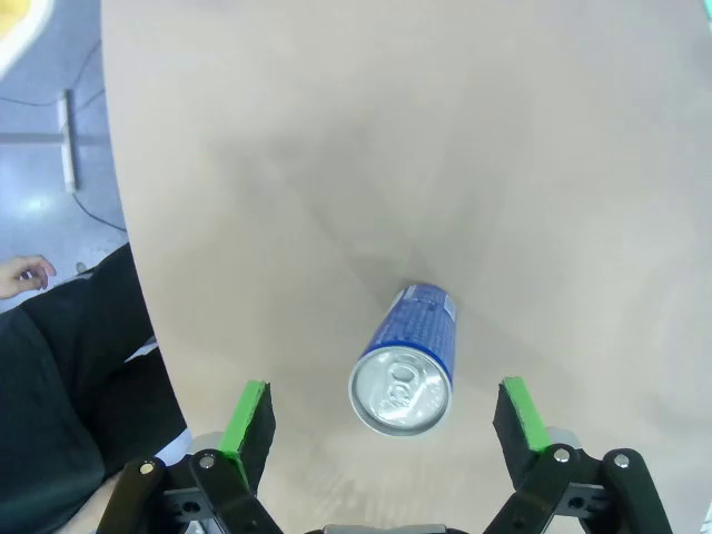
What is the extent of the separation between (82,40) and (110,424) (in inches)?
66.59

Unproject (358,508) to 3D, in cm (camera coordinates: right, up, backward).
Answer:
(0.4, -24.6, -37.4)

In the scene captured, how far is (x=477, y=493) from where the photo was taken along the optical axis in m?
0.34

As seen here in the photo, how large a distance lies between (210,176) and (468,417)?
308mm

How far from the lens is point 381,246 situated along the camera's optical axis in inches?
12.24

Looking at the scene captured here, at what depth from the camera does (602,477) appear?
0.257 ft

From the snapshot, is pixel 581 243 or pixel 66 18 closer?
pixel 581 243

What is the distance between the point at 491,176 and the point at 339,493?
33.3 cm

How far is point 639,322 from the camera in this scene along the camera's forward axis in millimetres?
270

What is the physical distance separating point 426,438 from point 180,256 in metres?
0.28

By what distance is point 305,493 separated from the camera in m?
0.39

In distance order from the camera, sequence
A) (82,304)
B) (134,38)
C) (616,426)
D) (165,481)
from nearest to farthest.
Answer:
(165,481), (616,426), (134,38), (82,304)

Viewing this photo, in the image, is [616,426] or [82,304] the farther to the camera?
[82,304]

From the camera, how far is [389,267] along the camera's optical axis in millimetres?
313

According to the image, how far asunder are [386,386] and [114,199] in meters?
1.64

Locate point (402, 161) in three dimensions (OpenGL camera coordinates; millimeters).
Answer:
(35, 84, -294)

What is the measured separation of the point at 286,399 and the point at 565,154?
31.9cm

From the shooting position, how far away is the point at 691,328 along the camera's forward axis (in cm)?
25.8

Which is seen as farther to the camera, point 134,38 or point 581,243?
point 134,38

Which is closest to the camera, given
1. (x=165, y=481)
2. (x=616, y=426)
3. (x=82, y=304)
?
(x=165, y=481)

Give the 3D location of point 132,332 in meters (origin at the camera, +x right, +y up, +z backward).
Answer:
(-0.412, -0.108, -0.669)

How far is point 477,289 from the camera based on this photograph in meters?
0.30

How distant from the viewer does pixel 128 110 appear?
34.9 cm
